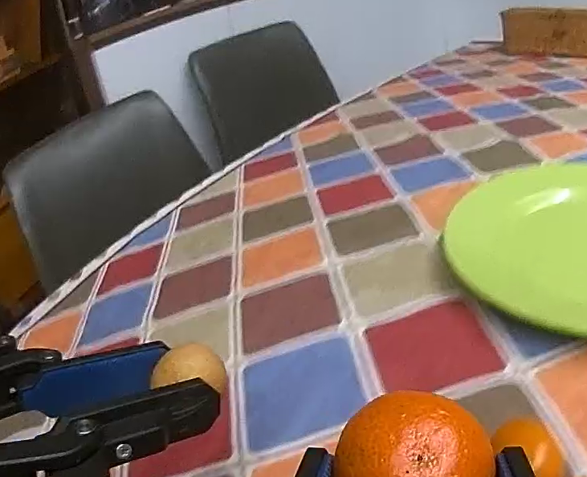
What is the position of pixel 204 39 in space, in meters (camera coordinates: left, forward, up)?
(0.239, 1.148, 0.490)

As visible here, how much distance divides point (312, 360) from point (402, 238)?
0.136 m

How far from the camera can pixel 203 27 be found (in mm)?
1142

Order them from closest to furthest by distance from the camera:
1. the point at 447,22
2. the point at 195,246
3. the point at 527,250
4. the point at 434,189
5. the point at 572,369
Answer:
1. the point at 572,369
2. the point at 527,250
3. the point at 434,189
4. the point at 195,246
5. the point at 447,22

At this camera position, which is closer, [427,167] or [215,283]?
[215,283]

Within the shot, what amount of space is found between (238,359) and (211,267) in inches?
5.10

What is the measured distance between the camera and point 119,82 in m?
1.009

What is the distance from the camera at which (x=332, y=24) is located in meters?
1.466

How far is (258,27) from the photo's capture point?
1.262m

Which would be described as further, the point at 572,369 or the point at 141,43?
the point at 141,43

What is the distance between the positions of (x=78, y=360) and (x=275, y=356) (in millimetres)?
155

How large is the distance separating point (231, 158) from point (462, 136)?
67.9 centimetres

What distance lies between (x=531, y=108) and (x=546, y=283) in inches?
15.82

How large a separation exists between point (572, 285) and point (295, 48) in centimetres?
113.5

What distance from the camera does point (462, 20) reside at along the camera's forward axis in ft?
6.311

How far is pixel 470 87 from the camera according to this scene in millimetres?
727

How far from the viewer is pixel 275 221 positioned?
18.06 inches

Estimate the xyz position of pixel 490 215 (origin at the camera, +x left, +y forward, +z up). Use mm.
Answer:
(-141, 340, 19)

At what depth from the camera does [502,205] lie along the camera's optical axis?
348 mm

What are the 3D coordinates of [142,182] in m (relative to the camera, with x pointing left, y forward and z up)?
(0.291, 0.916, 0.112)

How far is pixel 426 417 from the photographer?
10.3 centimetres

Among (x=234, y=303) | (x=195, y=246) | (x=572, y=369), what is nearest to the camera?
(x=572, y=369)

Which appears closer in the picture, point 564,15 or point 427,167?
point 427,167
